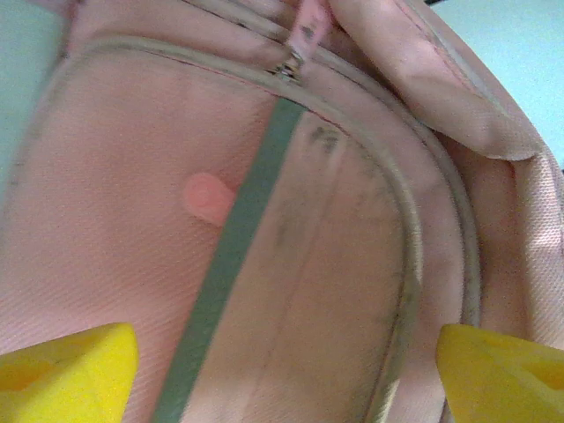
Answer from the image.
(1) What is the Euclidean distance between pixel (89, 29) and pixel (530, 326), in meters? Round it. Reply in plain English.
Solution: The distance of pixel (89, 29) from pixel (530, 326) is about 0.17 meters.
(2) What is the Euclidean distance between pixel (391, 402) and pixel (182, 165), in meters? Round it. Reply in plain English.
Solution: The distance of pixel (391, 402) from pixel (182, 165) is about 0.10 meters.
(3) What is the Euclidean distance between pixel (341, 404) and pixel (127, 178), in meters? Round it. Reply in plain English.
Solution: The distance of pixel (341, 404) from pixel (127, 178) is about 0.10 meters.
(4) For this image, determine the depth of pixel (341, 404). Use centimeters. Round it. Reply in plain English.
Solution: The depth of pixel (341, 404) is 10 centimeters.
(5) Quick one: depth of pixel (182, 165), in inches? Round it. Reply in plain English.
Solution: The distance between the lens and pixel (182, 165) is 5 inches.
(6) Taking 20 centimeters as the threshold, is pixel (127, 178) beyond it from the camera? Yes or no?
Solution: no
